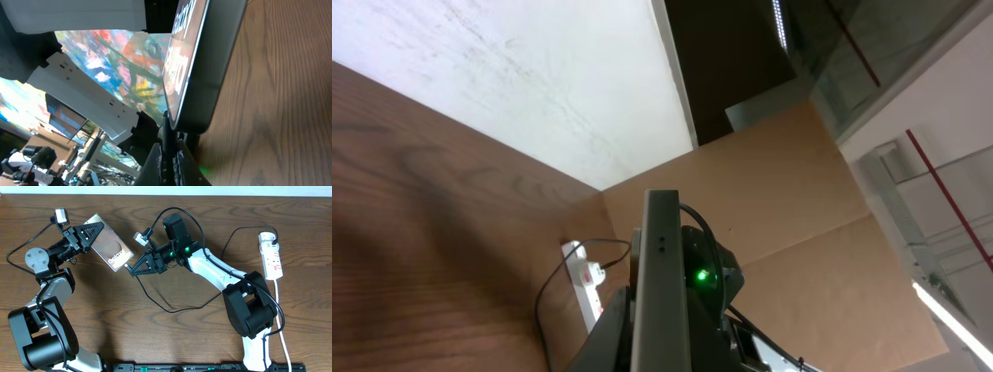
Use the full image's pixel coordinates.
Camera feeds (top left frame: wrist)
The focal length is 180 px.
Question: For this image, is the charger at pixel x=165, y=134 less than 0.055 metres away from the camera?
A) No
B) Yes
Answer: A)

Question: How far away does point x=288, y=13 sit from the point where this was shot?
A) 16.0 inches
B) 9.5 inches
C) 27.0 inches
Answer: A)

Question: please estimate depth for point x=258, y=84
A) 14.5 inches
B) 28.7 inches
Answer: A)

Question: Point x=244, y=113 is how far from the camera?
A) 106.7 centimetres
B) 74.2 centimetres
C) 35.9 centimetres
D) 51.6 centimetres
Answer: C)

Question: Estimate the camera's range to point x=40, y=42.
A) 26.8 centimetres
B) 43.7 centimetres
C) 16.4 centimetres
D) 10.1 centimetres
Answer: A)

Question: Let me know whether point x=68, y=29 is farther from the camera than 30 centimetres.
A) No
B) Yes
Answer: A)

